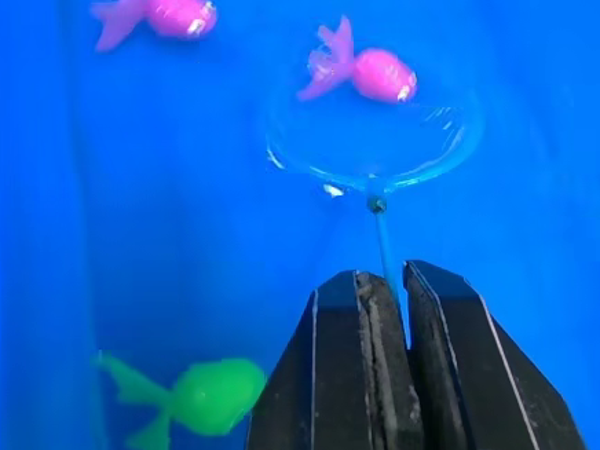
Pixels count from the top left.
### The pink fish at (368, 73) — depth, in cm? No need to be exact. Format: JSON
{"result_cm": 18}

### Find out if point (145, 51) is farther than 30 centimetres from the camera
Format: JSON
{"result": false}

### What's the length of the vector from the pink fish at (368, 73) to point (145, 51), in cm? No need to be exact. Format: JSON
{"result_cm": 7}

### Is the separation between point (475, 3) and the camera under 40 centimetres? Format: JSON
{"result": true}

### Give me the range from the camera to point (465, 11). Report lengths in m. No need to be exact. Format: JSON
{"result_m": 0.20}

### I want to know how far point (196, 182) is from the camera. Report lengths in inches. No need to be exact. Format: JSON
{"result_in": 6}

